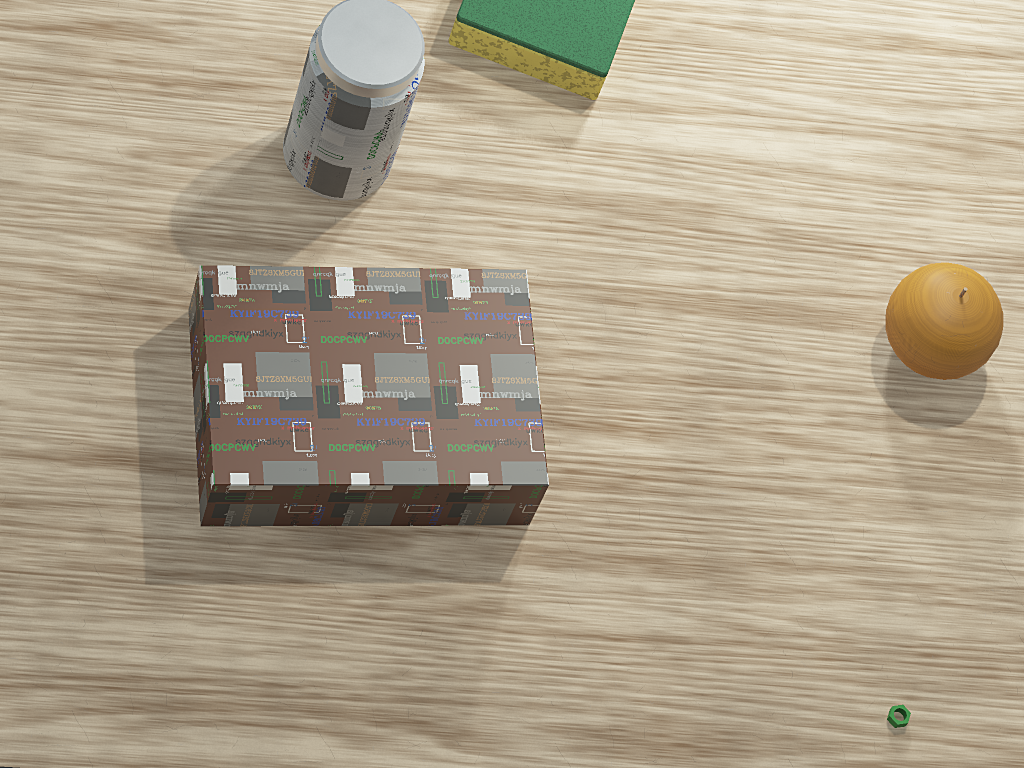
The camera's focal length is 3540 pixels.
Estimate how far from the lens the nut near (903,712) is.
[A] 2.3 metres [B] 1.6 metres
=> [A] 2.3 metres
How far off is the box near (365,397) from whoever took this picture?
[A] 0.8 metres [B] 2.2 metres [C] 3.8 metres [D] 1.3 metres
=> [B] 2.2 metres
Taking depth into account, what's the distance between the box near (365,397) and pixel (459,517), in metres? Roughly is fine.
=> 0.1 metres.
